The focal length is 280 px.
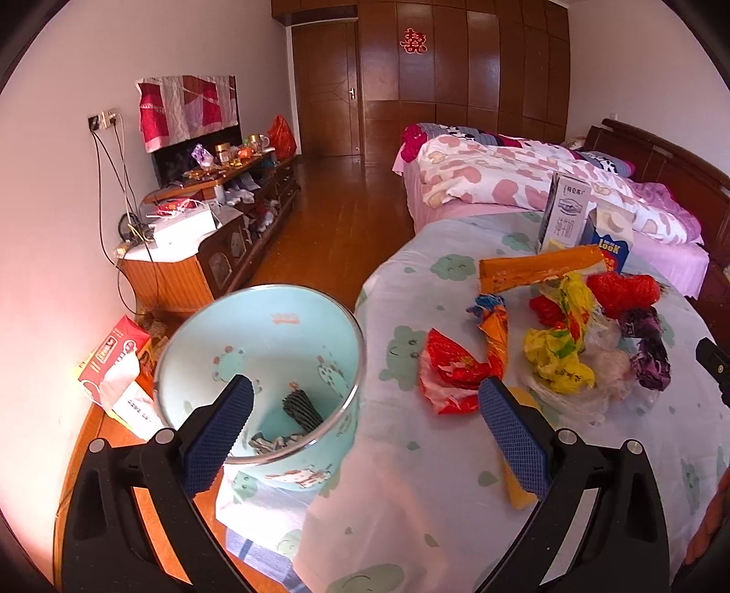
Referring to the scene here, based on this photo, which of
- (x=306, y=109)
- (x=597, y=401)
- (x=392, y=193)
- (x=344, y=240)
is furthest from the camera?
(x=306, y=109)

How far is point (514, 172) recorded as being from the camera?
86.4 centimetres

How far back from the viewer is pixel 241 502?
29.6 cm

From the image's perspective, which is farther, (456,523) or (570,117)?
(570,117)

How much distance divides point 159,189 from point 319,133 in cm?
293.1

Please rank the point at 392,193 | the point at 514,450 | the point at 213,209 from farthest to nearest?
the point at 392,193 > the point at 213,209 > the point at 514,450

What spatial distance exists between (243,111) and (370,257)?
1.856m

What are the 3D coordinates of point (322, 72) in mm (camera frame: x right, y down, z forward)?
(-564, -2972, 2758)

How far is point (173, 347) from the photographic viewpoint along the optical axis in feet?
0.833

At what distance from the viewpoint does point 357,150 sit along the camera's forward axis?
3463mm

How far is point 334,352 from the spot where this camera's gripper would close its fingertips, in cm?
22.2

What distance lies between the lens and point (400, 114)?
107.04 inches

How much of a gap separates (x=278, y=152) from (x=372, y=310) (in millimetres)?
1851

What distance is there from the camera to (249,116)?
202.6 cm

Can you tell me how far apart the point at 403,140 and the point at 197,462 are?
219.3 centimetres

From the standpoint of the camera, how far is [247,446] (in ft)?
1.164

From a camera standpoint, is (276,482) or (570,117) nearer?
(276,482)

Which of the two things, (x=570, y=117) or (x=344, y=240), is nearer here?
(x=344, y=240)

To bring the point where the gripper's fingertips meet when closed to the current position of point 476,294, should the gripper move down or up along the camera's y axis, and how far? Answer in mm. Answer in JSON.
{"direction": "up", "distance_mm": 41}

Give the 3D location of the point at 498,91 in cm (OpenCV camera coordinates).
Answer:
(154.4, -241.9, 231.6)

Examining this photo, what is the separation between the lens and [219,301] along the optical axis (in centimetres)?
30.5

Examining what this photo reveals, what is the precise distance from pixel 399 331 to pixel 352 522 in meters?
0.170

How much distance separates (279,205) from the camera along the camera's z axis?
1730 mm

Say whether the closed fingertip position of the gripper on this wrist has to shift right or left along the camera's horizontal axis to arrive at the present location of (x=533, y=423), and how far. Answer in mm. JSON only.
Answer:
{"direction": "right", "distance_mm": 52}

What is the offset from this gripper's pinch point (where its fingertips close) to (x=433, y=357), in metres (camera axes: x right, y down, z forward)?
(0.049, 0.007, 0.066)

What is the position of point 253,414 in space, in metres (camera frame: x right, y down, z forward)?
(-0.177, 0.181, 0.396)

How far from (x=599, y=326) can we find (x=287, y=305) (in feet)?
1.152
